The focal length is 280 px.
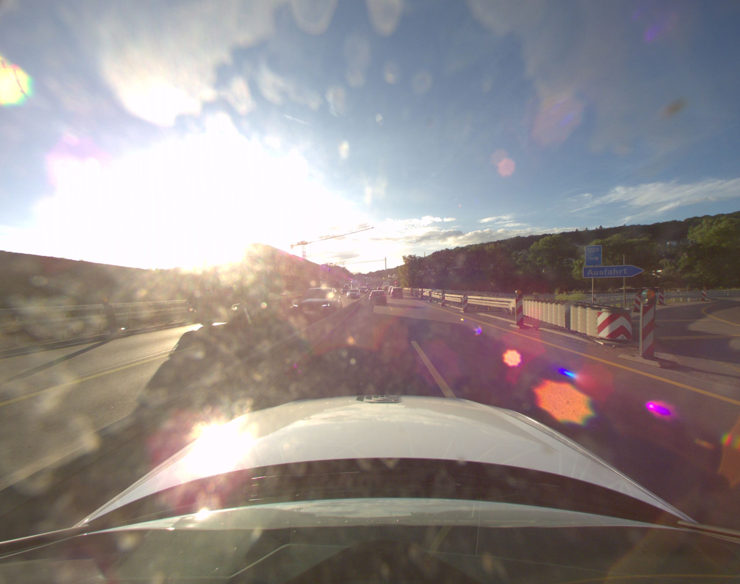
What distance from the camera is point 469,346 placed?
7.30 m

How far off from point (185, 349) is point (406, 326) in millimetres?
7635

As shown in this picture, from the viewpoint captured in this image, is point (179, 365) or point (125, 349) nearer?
point (179, 365)

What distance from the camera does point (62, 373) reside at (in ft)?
17.5

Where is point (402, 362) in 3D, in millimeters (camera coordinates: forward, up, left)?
(5904, -1512, -580)

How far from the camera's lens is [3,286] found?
14.0 meters

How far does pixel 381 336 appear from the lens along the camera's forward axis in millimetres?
9140

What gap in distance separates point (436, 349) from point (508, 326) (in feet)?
18.5

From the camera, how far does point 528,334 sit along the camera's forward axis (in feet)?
30.1

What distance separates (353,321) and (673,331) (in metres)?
12.5

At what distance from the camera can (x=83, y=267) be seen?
19.9 m

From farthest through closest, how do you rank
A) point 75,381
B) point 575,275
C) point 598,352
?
point 575,275 > point 598,352 > point 75,381

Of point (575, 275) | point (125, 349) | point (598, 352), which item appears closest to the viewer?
point (598, 352)

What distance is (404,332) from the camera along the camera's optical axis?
32.4 feet

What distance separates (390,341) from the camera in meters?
8.25

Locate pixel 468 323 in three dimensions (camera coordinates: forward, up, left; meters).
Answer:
(12.16, -1.44, -4.11)

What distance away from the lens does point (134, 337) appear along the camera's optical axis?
32.7 feet

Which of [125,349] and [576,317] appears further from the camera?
[576,317]

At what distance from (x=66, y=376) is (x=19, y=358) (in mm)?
3465

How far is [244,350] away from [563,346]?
27.4 feet

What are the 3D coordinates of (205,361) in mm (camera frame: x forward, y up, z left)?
(6147, -1556, 3772)

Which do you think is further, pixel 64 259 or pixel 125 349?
pixel 64 259

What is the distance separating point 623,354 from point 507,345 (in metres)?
2.33
